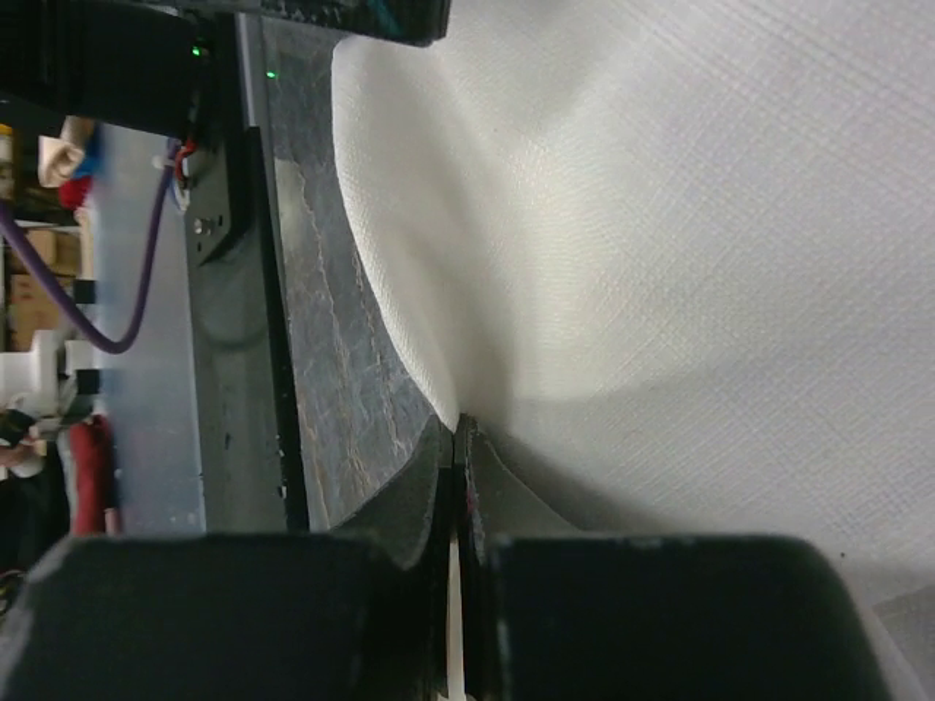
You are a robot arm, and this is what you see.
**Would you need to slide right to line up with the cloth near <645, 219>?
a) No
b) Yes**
b

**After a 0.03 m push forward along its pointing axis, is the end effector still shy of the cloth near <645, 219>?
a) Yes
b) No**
b

